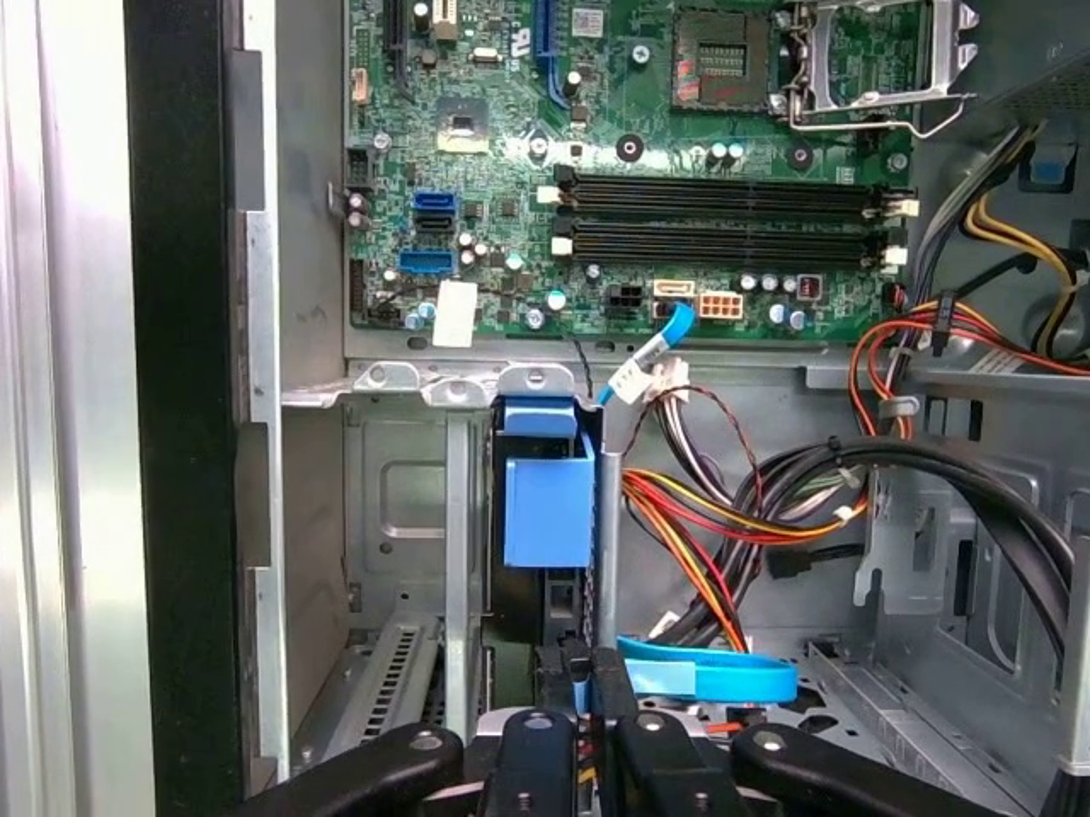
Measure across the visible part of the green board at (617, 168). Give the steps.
Physical size ~ 23.6 cm
Opposite edges: (371, 165), (908, 173)
Size in the image = sqrt((908 - 371)**2 + (173 - 165)**2) = 537 px
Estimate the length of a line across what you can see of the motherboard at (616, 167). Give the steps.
Physical size ~ 24.6 cm
Opposite edges: (347, 163), (908, 172)
Size in the image = sqrt((908 - 347)**2 + (172 - 163)**2) = 561 px
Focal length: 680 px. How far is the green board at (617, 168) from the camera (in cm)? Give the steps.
Distance = focal length * physical size / size in the image = 680 * 23.6 / 537 = 29.9 cm
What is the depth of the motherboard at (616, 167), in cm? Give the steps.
Distance = focal length * physical size / size in the image = 680 * 24.6 / 561 = 29.8 cm
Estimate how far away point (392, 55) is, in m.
0.281
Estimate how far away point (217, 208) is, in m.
0.135
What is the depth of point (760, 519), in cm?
25.2
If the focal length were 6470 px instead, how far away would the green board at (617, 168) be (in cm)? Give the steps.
Distance = focal length * physical size / size in the image = 6470 * 23.6 / 537 = 284.3 cm
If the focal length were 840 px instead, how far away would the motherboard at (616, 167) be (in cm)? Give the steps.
Distance = focal length * physical size / size in the image = 840 * 24.6 / 561 = 36.8 cm
